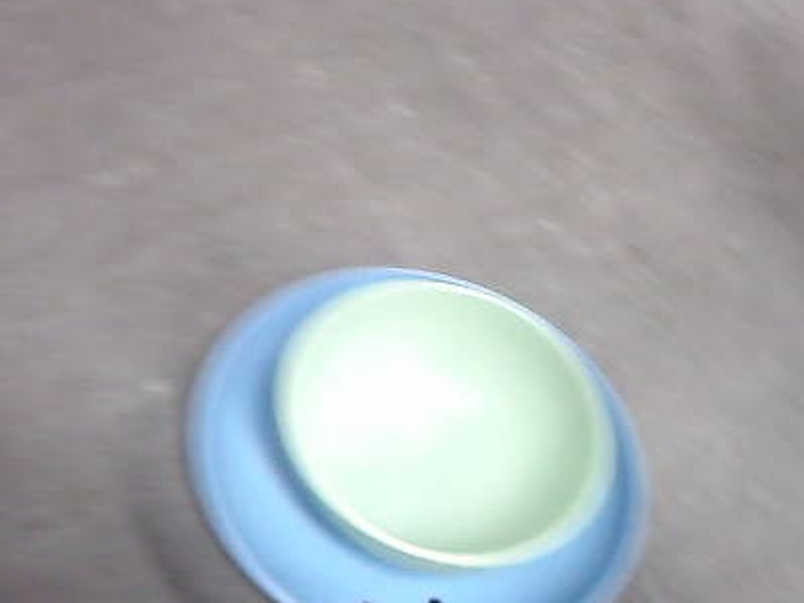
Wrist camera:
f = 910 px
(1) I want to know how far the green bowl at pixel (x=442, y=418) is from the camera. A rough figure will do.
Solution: It's roughly 43 centimetres from the lens.
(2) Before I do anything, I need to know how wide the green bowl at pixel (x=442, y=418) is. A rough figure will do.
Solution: That'd be about 15 centimetres.
